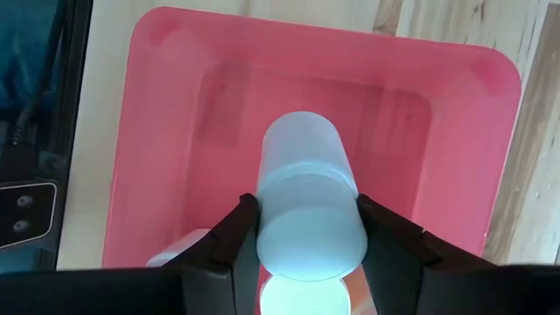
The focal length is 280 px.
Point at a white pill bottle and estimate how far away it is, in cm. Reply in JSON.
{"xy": [306, 197], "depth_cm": 8.7}
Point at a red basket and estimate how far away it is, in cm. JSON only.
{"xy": [456, 148], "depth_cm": 19.0}
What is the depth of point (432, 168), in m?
0.193
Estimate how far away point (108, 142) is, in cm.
22.0
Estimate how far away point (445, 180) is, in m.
0.192
